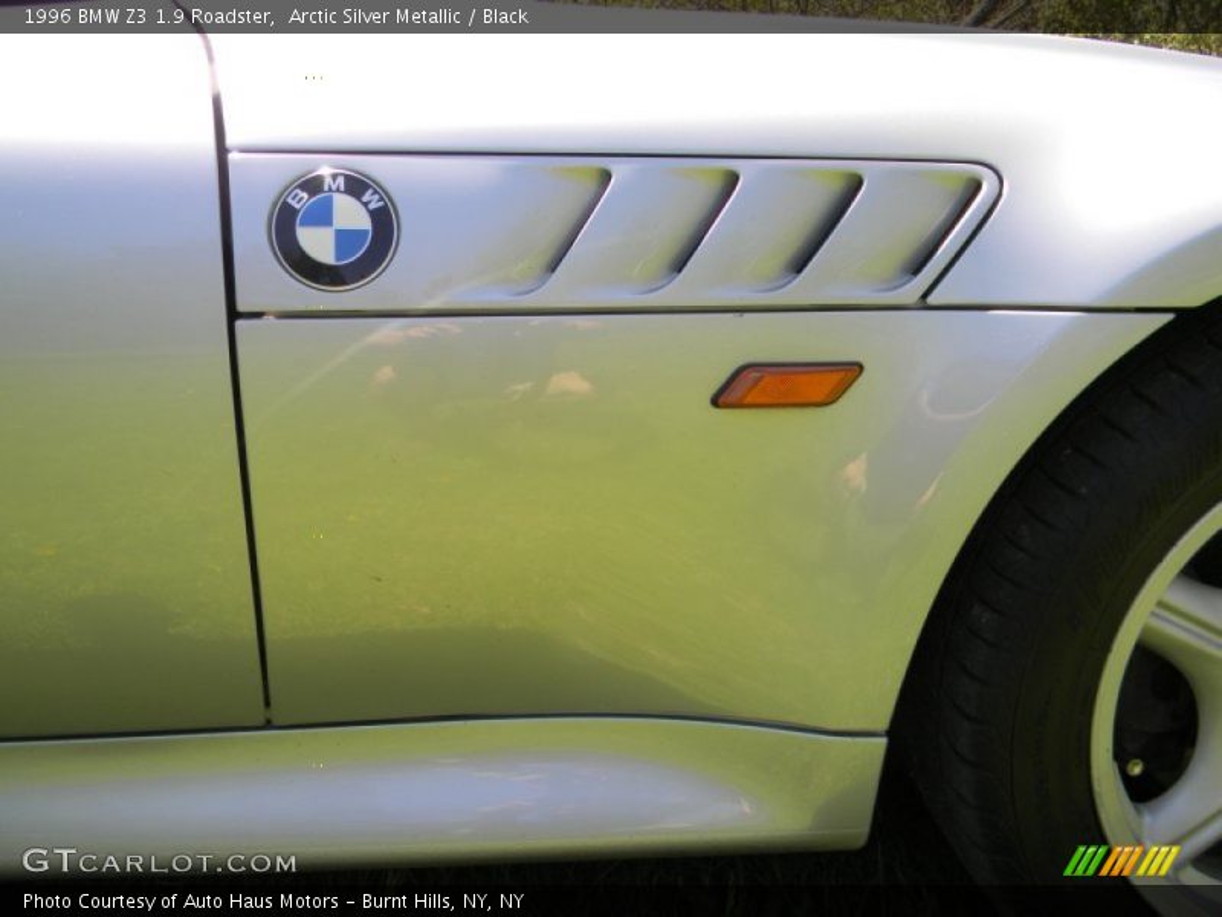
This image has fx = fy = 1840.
Query: If you measured straight from the amber turn signal lens at (787, 385) to the bmw roundel emblem at (335, 230) with a ruler, what would you get?
Result: About 270 millimetres.
Query: how far away is the amber turn signal lens from the camera in this shot
Result: About 1055 millimetres.
Query: Report the depth value at the bmw roundel emblem.
Result: About 1025 millimetres.
